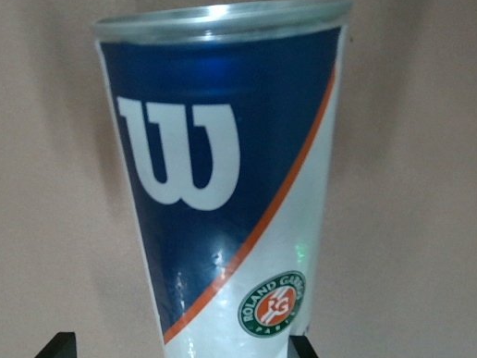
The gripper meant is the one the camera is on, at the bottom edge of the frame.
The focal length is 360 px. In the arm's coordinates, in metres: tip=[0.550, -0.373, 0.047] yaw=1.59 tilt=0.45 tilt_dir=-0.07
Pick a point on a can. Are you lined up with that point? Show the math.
Can: at (225, 208)
Going straight down, the gripper lands at: (181, 356)
Gap right in the image ≈ 0.019 m
Gap up in the image ≈ 0.089 m
Image right, in the arm's axes = (cos(yaw), sin(yaw)) = (cos(1.59), sin(1.59)) = (-0.019, 1.000)
Image up, in the arm's axes = (-sin(yaw), cos(yaw)) = (-1.000, -0.019)
Move = gap right × image right + gap up × image up = 0.019 × (-0.019, 1.000) + 0.089 × (-1.000, -0.019) = (-0.089, 0.017) m
New position = tip + move = (0.550, -0.373) + (-0.089, 0.017) = (0.461, -0.356) m
Distance to move = √((-0.089)² + 0.017²) = 0.091 m
Lined up (within 0.02 m)? 0.091 ≥ 0.02, so no
